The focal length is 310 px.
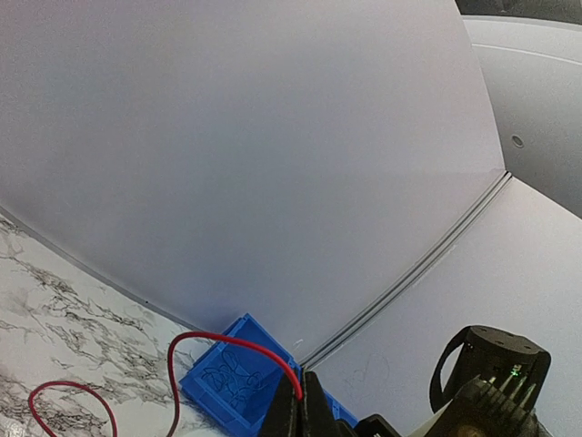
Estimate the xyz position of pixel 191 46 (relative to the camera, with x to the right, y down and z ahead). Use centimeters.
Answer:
(-16.4, -27.5, 40.3)

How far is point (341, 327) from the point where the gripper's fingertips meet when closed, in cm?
85.4

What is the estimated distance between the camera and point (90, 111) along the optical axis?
1.271 ft

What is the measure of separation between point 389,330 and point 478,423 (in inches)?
32.06

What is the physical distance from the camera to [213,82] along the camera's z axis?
0.445 m

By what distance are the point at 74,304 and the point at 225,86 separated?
439 mm

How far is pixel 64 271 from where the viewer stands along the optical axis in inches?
16.82

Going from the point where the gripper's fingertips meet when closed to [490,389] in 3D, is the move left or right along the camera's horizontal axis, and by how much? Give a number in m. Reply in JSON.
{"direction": "right", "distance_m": 0.068}

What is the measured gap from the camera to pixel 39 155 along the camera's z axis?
0.378 m

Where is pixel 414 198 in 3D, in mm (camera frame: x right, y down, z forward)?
(297, -67, 739)

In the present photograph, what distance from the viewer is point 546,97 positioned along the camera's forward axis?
1415 millimetres

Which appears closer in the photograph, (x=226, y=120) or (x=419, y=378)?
(x=226, y=120)

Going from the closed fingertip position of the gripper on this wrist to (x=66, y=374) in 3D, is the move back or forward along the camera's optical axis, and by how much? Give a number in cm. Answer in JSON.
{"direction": "forward", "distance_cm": 20.7}

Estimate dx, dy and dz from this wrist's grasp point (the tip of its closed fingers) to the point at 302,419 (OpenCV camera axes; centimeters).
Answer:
(0.0, -0.3, -2.4)

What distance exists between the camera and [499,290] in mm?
693

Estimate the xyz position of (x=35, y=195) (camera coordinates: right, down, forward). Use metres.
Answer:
(-0.460, -0.051, 0.402)

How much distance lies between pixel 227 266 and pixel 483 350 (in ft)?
1.751

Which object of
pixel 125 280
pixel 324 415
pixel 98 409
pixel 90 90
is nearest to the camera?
pixel 324 415

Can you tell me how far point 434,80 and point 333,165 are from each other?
309 mm

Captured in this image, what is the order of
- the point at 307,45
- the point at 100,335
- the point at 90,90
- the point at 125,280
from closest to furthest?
1. the point at 90,90
2. the point at 100,335
3. the point at 307,45
4. the point at 125,280

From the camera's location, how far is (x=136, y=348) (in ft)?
1.503

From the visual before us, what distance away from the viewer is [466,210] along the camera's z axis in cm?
86.0

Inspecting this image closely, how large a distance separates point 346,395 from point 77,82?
96.4 cm

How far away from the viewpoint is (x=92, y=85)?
0.369 meters

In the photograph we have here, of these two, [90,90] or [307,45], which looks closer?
[90,90]

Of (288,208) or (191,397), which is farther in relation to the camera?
(288,208)

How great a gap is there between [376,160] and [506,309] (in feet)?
1.707
